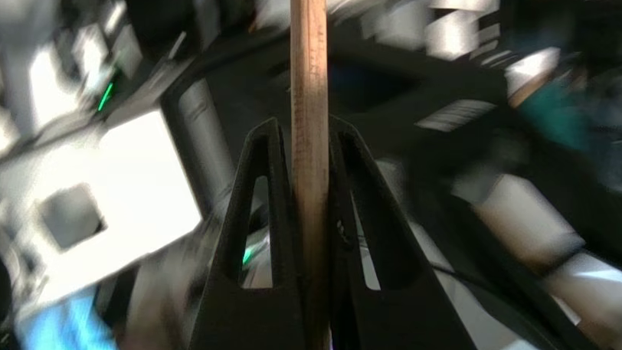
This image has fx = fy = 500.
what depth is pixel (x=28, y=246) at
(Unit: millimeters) roughly 416 millimeters
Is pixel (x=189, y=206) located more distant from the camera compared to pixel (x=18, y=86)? no
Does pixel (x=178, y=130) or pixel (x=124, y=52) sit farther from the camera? pixel (x=124, y=52)
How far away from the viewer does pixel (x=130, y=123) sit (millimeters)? roughly 425 millimeters
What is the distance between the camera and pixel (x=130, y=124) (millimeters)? roughly 425 millimeters
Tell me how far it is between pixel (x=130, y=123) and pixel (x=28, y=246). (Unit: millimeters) roughly 141 millimeters
